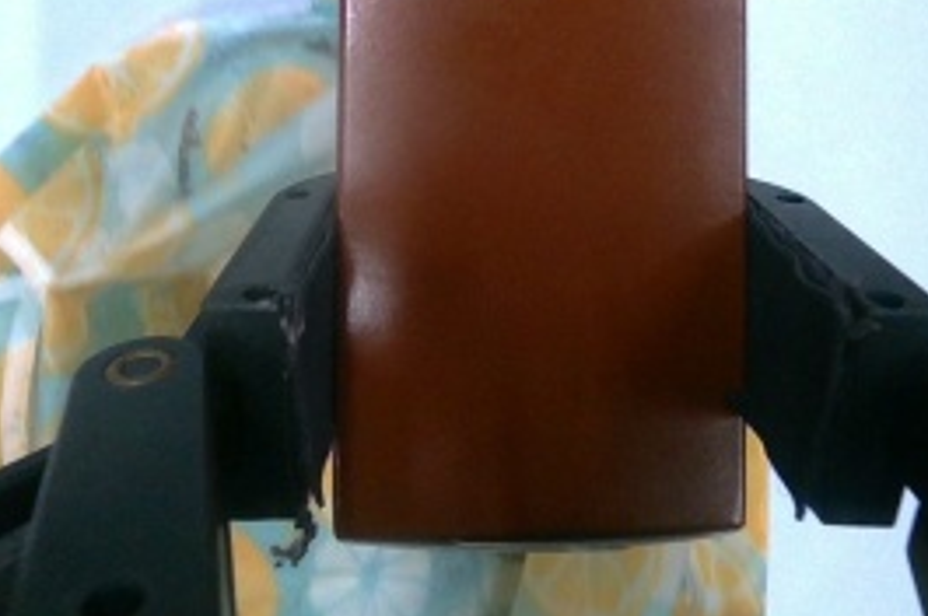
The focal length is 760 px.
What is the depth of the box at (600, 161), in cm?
8.9
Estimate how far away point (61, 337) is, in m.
0.161
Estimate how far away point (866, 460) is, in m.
0.073
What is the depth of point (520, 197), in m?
0.087
